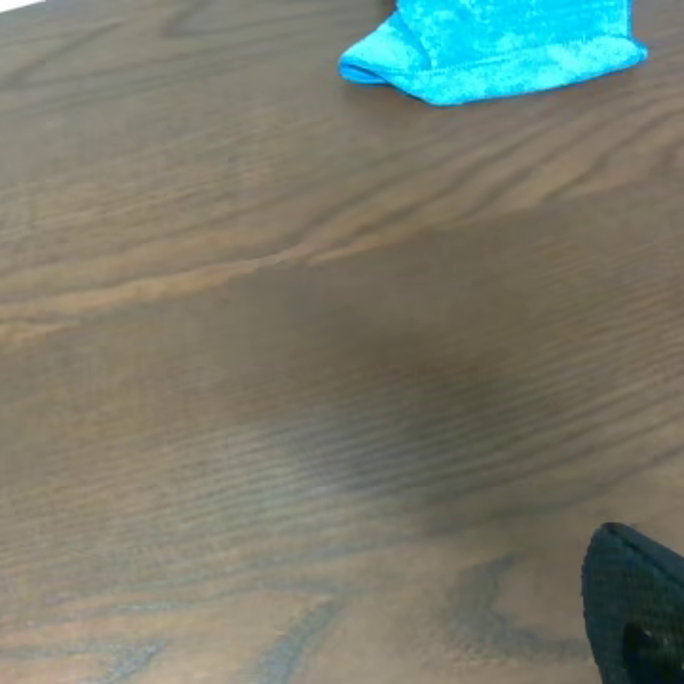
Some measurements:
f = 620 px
Sideways move to line up with the fabric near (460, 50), please. In mm, please. No need to be exact.
=> 115 millimeters right
According to the camera on the gripper, do we move up or down to point at the fabric?
=> up
Approach-axis distance from fingertips to the fabric, please. In mm, please. No need to be exact.
=> 379 millimeters
